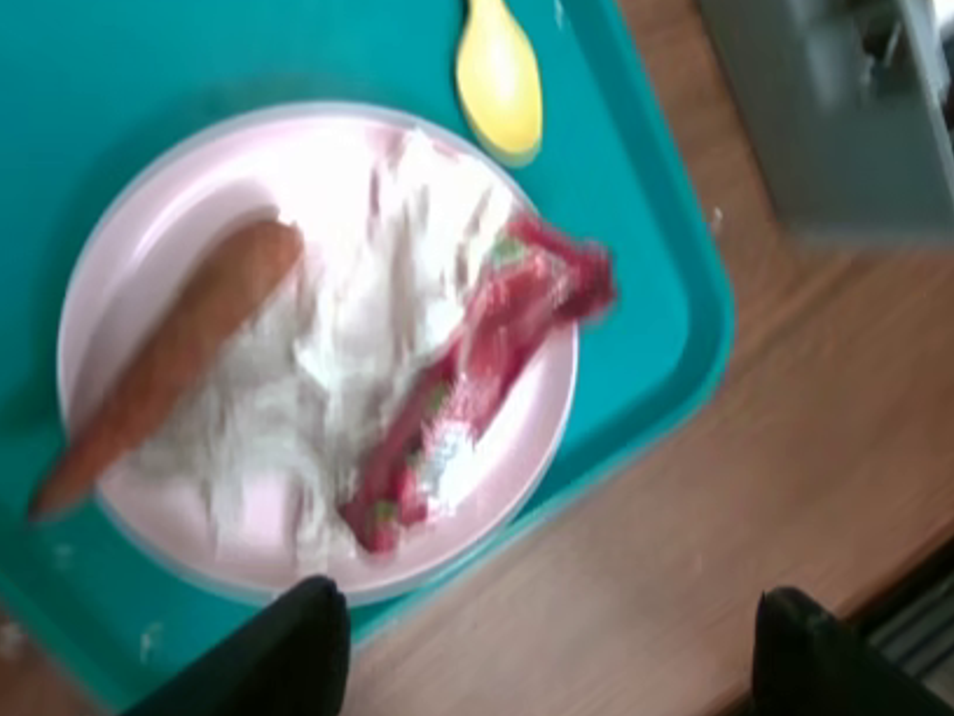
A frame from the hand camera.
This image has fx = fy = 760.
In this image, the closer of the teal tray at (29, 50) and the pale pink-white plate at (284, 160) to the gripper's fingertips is the pale pink-white plate.
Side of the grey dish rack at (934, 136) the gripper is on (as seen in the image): left
